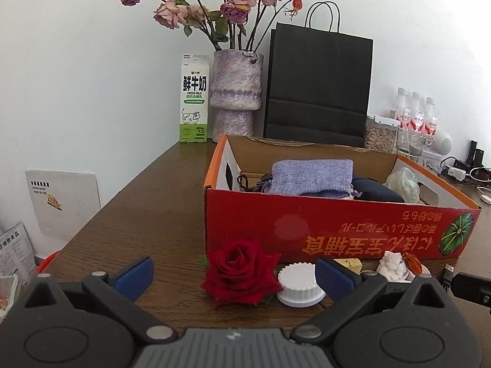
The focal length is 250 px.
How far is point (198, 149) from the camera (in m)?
0.586
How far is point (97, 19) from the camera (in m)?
0.592
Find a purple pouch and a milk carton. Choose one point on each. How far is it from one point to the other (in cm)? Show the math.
Purple pouch: pixel (312, 176), depth ~ 26.5 cm
Milk carton: pixel (195, 99), depth ~ 60.1 cm
Difference across the image ~ 28.6 cm
Depth difference = 60.1 - 26.5 = 33.6 cm
Total distance = sqrt(difference across the image**2 + depth difference**2) = sqrt(28.6**2 + 33.6**2) = 44.1 cm
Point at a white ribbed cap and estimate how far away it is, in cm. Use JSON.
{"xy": [300, 284], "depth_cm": 17.5}
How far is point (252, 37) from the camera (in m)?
0.505
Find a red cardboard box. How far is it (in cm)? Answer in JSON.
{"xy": [322, 237], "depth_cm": 21.0}
